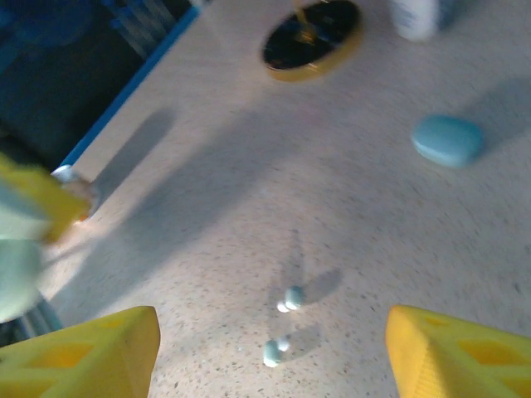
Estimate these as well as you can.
How wide should I open the fingers to get around the blue oval pebble at column 446, row 140? A rough figure will do.
6cm
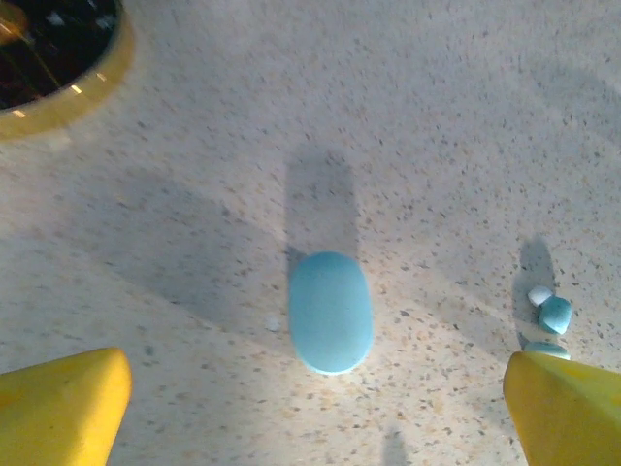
How wide should I open the fingers to get around the light-blue oval charging case? A rough figure will do.
4cm
